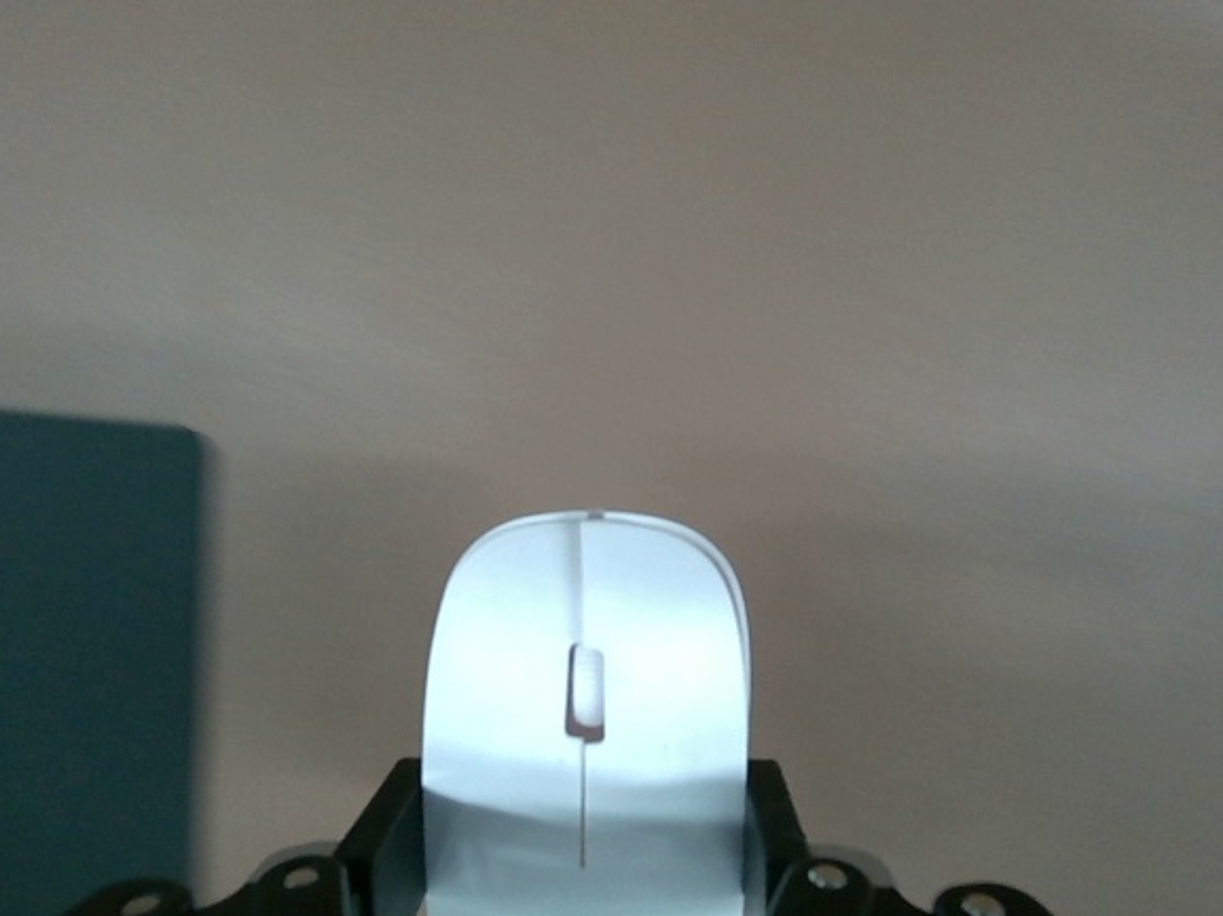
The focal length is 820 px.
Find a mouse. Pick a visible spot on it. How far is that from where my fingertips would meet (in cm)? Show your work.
Where the fingertips would meet: pixel (585, 826), depth ≈ 16.4 cm
Mouse: pixel (585, 692), depth ≈ 13.7 cm
Ahead = object depth − fingertip depth = 13.7 − 16.4 = -2.7 cm
Right of the fingertips ≈ 0.2 cm
Down from the fingertips ≈ -3.3 cm
Distance = √(ahead² + right² + down²) = √((-2.7)² + 0.2² + (-3.3)²) = 4.3 cm
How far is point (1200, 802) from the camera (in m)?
0.292
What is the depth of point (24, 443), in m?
0.278
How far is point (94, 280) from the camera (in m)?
0.273
